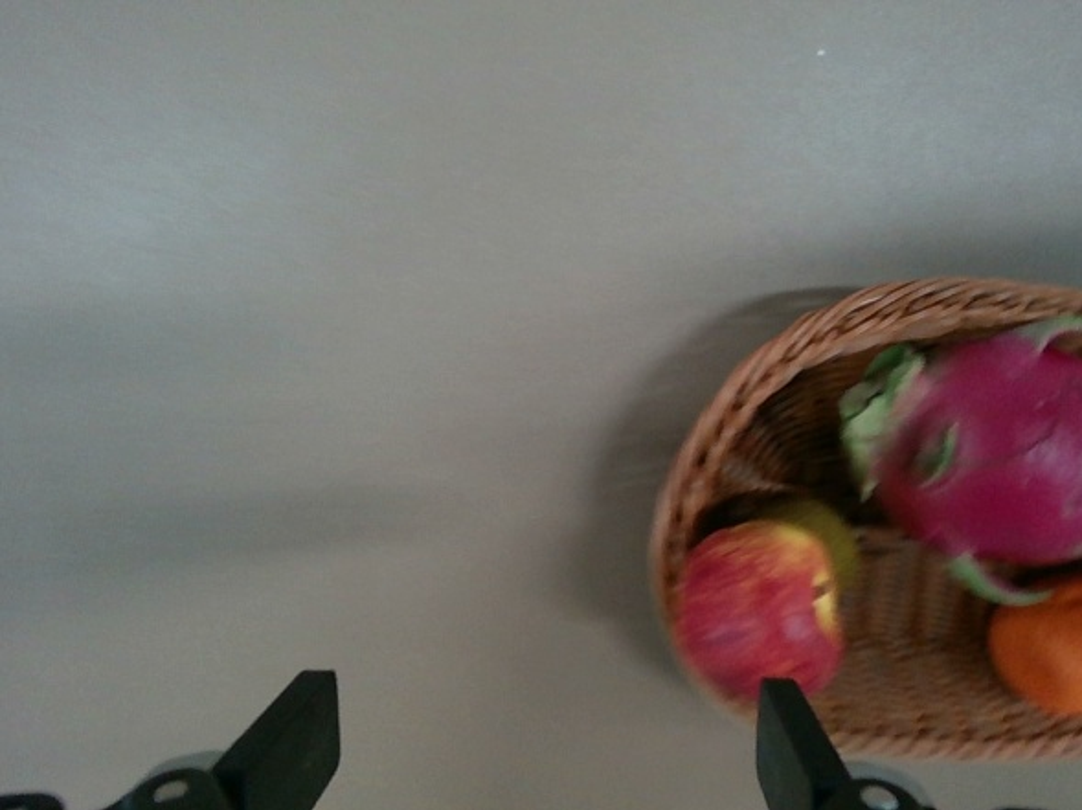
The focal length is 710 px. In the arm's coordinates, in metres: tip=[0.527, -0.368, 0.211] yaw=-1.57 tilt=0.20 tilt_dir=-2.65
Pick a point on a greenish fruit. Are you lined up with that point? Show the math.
Greenish fruit: at (781, 506)
Where the gripper would land: (533, 461)
Error right in the picture ≈ 0.116 m
Error up in the picture ≈ -0.014 m
Picture right, in the arm's axes = (cos(yaw), sin(yaw)) = (cos(-1.57), sin(-1.57)) = (0.001, -1.000)
Picture up, in the arm's axes = (-sin(yaw), cos(yaw)) = (1.000, 0.001)
Move = error right × picture right + error up × picture up = 0.116 × (0.001, -1.000) + (-0.014) × (1.000, 0.001) = (-0.014, -0.116) m
New position = tip + move = (0.527, -0.368) + (-0.014, -0.116) = (0.513, -0.484) m
Length of the move = √((-0.014)² + (-0.116)²) = 0.117 m
Lined up (within 0.02 m)? 0.117 ≥ 0.02, so no
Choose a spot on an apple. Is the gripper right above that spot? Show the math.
Apple: at (757, 588)
Where the gripper would land: (533, 461)
Error right in the picture ≈ 0.082 m
Error up in the picture ≈ -0.021 m
Picture right, in the arm's axes = (cos(yaw), sin(yaw)) = (cos(-1.57), sin(-1.57)) = (0.001, -1.000)
Picture up, in the arm's axes = (-sin(yaw), cos(yaw)) = (1.000, 0.001)
Move = error right × picture right + error up × picture up = 0.082 × (0.001, -1.000) + (-0.021) × (1.000, 0.001) = (-0.021, -0.082) m
New position = tip + move = (0.527, -0.368) + (-0.021, -0.082) = (0.506, -0.450) m
Length of the move = √((-0.021)² + (-0.082)²) = 0.085 m
Lined up (within 0.02 m)? 0.085 ≥ 0.02, so no
